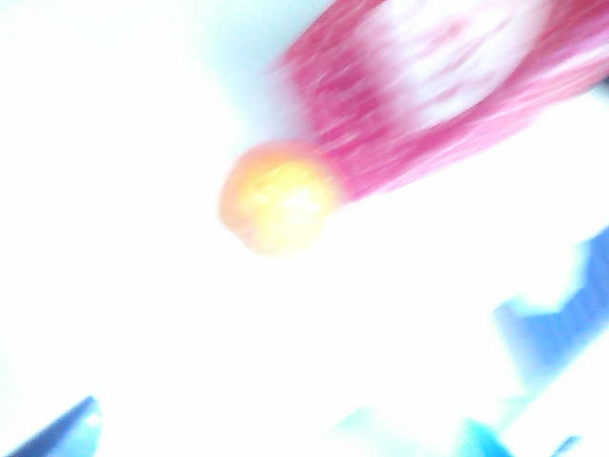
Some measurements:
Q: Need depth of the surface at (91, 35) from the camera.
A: about 26.7 centimeters
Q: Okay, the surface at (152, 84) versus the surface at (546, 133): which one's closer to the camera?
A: the surface at (152, 84)
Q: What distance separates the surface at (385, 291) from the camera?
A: about 33.8 centimeters
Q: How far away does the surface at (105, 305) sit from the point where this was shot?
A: about 25.6 centimeters
